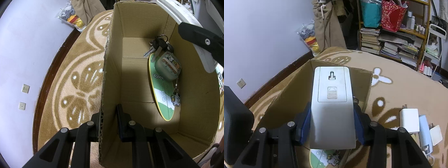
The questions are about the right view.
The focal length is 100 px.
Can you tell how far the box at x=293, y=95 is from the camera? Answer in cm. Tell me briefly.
Around 19.5 centimetres.
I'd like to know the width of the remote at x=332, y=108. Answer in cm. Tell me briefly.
About 4.8 centimetres.
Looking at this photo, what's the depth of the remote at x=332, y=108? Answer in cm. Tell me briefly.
It's roughly 10.9 centimetres from the lens.
